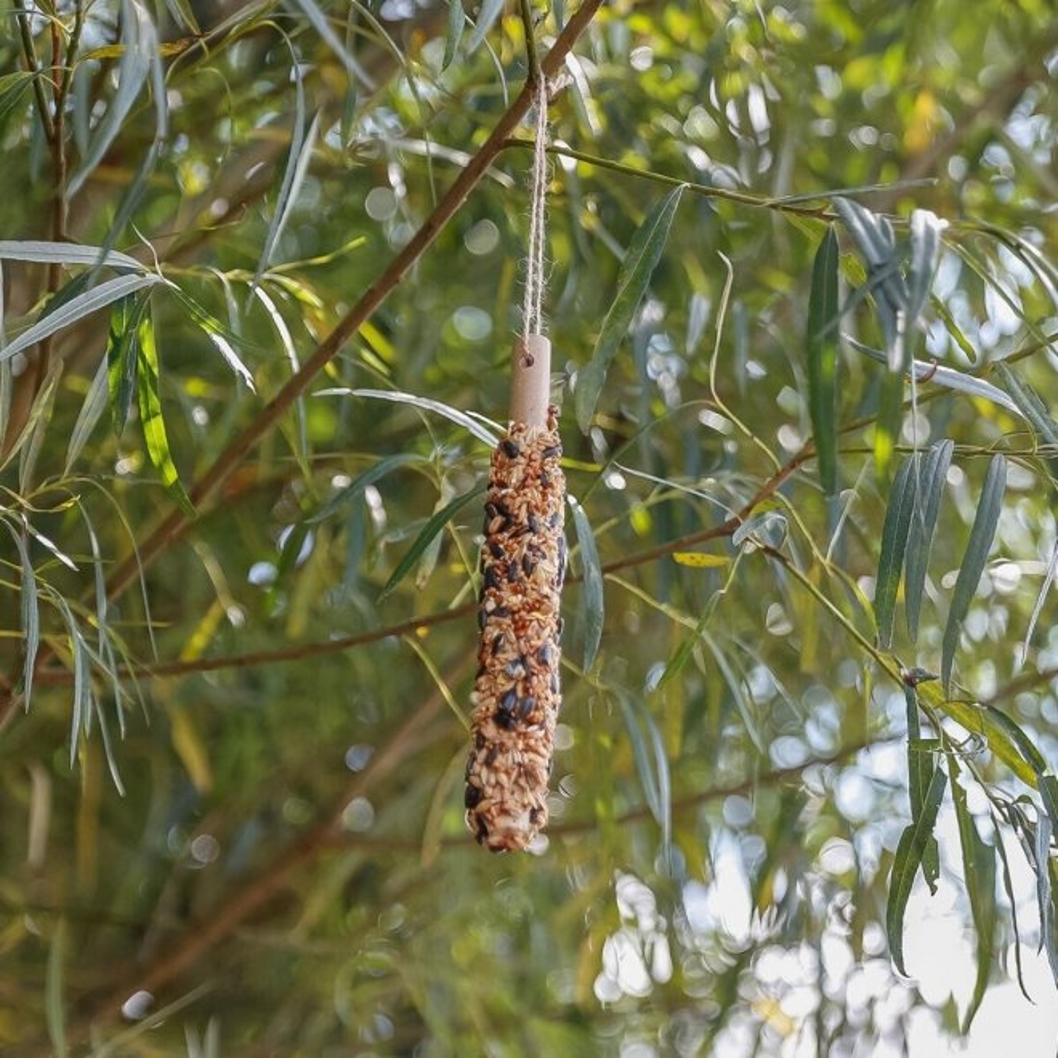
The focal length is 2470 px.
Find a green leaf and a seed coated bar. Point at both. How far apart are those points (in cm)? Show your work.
Green leaf: pixel (977, 892), depth ≈ 114.4 cm
Seed coated bar: pixel (516, 640), depth ≈ 101.0 cm
Offset across the image ≈ 24.5 cm
Depth offset = 114.4 - 101.0 = 13.4 cm
Distance = √(offset across the image² + depth offset²) = √(24.5² + 13.4²) = 27.9 cm
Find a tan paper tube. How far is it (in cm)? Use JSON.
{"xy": [531, 380], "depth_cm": 101.8}
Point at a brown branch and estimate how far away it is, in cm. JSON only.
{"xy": [432, 619], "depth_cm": 117.7}
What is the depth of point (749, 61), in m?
1.591
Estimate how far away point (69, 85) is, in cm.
111.9
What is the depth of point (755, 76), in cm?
158.8
